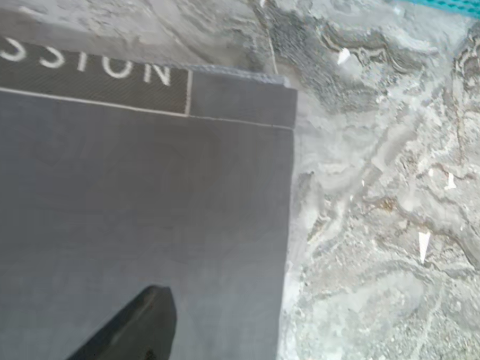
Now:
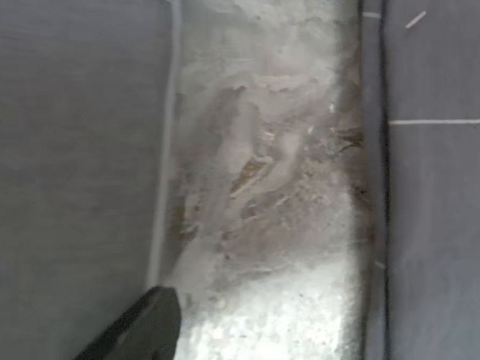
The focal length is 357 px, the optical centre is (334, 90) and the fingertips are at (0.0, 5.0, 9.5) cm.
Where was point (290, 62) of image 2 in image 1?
[339, 154]
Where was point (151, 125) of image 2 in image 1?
[286, 202]
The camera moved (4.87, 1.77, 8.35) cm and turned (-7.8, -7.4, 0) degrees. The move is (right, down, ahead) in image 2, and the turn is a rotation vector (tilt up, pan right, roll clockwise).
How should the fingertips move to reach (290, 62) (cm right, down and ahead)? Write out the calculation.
Match in image 1: (339, 154)
Lens distortion: small
With the camera's turn undone = (339, 154) rotated by (7.8, 7.4, 0) degrees = (385, 105)
Parallax in x = 385 − 290 = 95 px
Pixels from centre = 385 − 334 = 51 px
Depth = (focal length × move right − pixels from centre × move ahead) / parallax = (357 × 4.87 − 51 × 8.35) / 95 = (1738.59 − 425.85) / 95 = 1312.74 / 95 = 13.8 cm
Right of the camera = (x − centre x) × depth / focal length = (290 − 334) × 13.8 / 357 = -1.7 cm
Down from the camera = (y − centre y) × depth / focal length = (62 − 90) × 13.8 / 357 = -1.1 cm
From the fingertips = (right, down, depth) − fingertips = (-1.7, -1.1, 13.8) − (0.0, 5.0, 9.5) = (-1.7, -6.1, 4.3) cm
Is that point where the fingertips would close? no
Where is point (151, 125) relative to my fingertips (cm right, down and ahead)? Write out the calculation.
Match in image 1: (286, 202)
Lens distortion: small
With the camera's turn undone = (286, 202) rotated by (7.8, 7.4, 0) degrees = (333, 150)
Parallax in x = 333 − 151 = 182 px
Pixels from centre = 333 − 334 = -1 px
Depth = (focal length × move right − pixels from centre × move ahead) / parallax = (357 × 4.87 − (-1) × 8.35) / 182 = (1738.59 − (-8.35)) / 182 = 1746.94 / 182 = 9.6 cm
Right of the camera = (x − centre x) × depth / focal length = (151 − 334) × 9.6 / 357 = -4.9 cm
Down from the camera = (y − centre y) × depth / focal length = (125 − 90) × 9.6 / 357 = 0.9 cm
From the fingertips = (right, down, depth) − fingertips = (-4.9, 0.9, 9.6) − (0.0, 5.0, 9.5) = (-4.9, -4.1, 0.1) cm
Is that point where the fingertips would close? no
